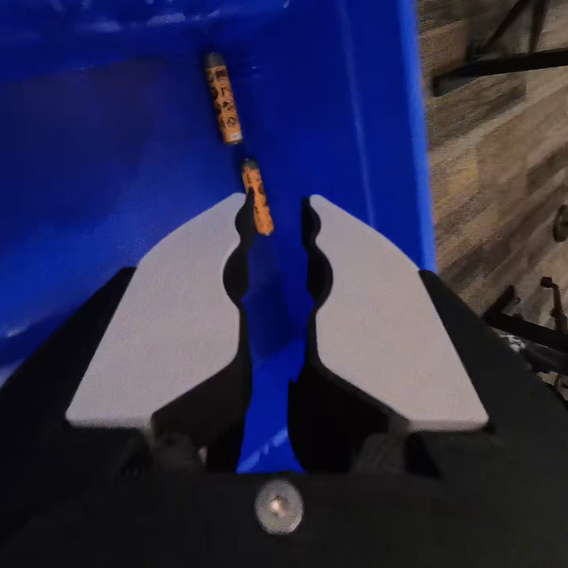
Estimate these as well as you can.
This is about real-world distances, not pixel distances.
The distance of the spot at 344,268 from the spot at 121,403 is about 5 centimetres.
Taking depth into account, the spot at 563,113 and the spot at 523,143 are 51 centimetres apart.
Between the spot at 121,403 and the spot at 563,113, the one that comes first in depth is the spot at 121,403.
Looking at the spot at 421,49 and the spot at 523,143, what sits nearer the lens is the spot at 421,49.
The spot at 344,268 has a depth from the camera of 10 centimetres.
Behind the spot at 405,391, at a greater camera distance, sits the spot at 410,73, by 6 centimetres.
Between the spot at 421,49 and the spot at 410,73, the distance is 152 centimetres.
